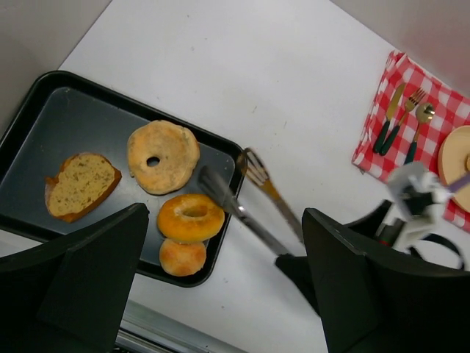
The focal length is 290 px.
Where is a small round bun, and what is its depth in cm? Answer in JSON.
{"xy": [181, 260], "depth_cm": 41.2}
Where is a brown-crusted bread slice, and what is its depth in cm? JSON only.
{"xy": [87, 178], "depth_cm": 40.7}
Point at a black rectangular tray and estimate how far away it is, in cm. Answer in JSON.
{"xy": [69, 115], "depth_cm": 43.6}
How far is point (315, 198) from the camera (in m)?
0.526
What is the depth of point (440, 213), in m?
0.227
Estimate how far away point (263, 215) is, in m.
0.493
